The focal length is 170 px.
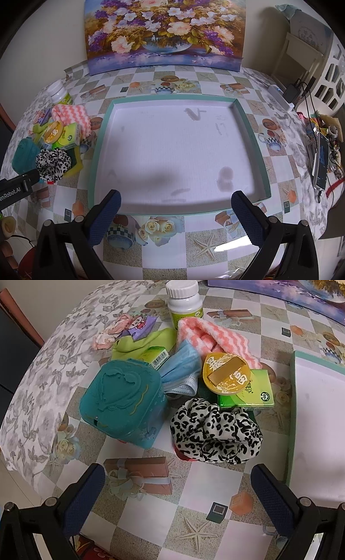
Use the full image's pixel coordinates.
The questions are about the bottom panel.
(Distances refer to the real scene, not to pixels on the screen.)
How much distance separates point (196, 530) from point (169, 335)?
1.036 ft

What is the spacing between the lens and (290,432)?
0.19 metres

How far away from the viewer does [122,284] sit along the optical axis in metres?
0.46

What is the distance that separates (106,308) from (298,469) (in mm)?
581

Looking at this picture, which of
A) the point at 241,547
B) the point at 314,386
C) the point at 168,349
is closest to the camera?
the point at 241,547

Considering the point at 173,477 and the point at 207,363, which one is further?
the point at 173,477

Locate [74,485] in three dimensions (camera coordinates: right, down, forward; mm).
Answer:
(-53, 36, 77)

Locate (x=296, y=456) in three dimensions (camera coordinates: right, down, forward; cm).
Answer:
(16.4, 5.0, 18.3)

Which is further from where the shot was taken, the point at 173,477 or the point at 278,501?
the point at 173,477

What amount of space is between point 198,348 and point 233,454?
0.15 meters

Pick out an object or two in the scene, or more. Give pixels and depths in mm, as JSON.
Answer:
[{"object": "blue pleated face mask", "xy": [179, 374], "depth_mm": 220}, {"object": "raised heart lid", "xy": [122, 403], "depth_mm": 159}, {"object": "pink-and-white zigzag cloth", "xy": [208, 340], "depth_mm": 222}, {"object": "green tissue packet", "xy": [255, 393], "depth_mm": 170}, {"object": "round yellow foil-lidded cup", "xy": [227, 377], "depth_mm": 162}, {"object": "white-capped pill bottle", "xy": [184, 300], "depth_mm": 218}]

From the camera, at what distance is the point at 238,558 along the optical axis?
0.15 metres

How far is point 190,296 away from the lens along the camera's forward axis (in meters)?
0.21

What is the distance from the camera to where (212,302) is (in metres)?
0.32

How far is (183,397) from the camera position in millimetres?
248

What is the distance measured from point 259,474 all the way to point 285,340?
288mm

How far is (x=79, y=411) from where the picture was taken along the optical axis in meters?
0.17

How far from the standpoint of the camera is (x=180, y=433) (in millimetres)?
172
